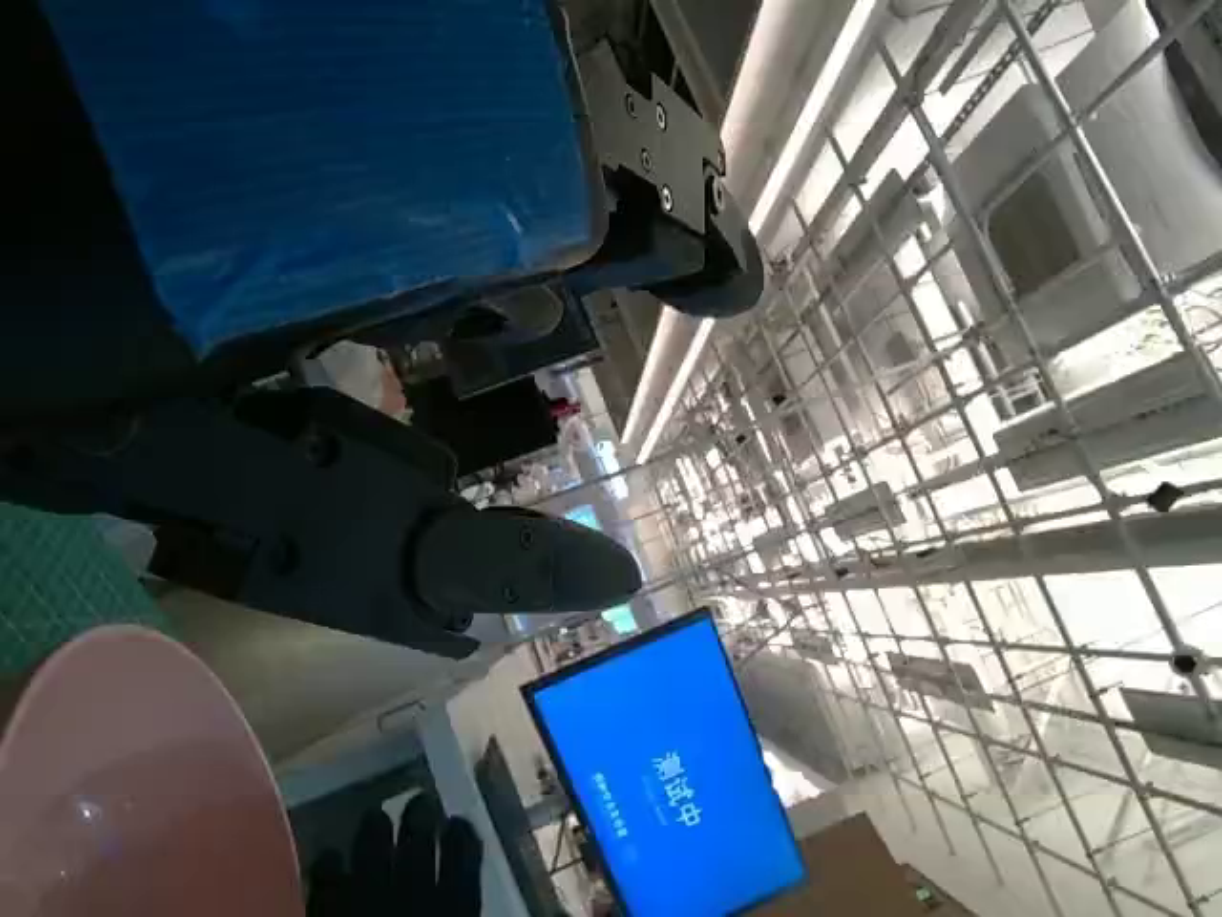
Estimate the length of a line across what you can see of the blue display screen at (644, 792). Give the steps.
Physical size ≈ 30.9 cm
Edges: (581, 820), (758, 742)
Apparent size = √((758 - 581)² + (820 - 742)²) = 193 px
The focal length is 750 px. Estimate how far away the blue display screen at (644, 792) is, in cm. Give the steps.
Depth = focal length × physical size / apparent size = 750 × 30.9 / 193 = 120.1 cm
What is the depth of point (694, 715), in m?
1.20
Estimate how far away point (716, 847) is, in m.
1.20
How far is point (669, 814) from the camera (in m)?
1.18
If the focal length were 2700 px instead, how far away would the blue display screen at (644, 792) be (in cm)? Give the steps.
Depth = focal length × physical size / apparent size = 2700 × 30.9 / 193 = 432.3 cm
